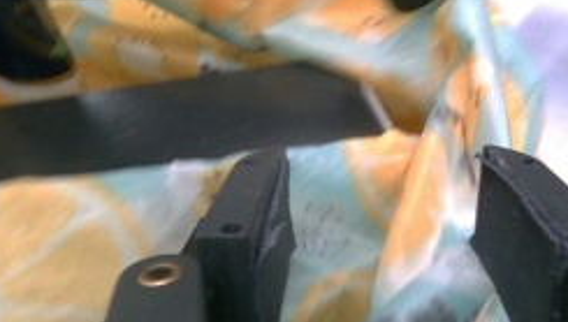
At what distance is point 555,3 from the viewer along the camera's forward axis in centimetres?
29.2

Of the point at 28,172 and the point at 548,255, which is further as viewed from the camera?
the point at 28,172

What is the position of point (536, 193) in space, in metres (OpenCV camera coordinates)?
(0.040, 0.005, 0.076)

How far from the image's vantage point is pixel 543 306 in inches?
2.72

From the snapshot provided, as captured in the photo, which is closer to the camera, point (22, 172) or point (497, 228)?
point (497, 228)

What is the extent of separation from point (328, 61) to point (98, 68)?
0.089 metres

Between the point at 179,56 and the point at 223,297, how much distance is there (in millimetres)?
132

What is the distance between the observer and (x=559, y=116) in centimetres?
22.9

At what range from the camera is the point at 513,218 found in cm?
7.8

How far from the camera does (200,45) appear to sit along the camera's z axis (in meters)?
0.186

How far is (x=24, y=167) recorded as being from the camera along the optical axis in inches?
5.47

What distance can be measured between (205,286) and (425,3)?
119 millimetres

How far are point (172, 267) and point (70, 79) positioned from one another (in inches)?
5.14

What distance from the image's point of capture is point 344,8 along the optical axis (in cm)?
16.5

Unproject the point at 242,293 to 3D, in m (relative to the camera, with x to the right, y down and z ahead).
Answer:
(-0.006, 0.019, 0.072)

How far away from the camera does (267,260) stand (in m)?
0.079

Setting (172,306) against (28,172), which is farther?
(28,172)

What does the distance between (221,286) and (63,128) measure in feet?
0.315

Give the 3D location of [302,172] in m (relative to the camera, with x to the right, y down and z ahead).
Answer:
(0.005, 0.003, 0.120)

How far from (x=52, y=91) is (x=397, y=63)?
0.366 feet

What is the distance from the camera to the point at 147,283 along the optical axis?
67mm

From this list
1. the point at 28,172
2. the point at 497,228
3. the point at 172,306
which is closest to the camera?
the point at 172,306

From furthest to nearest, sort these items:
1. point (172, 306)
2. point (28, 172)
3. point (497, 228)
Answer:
1. point (28, 172)
2. point (497, 228)
3. point (172, 306)
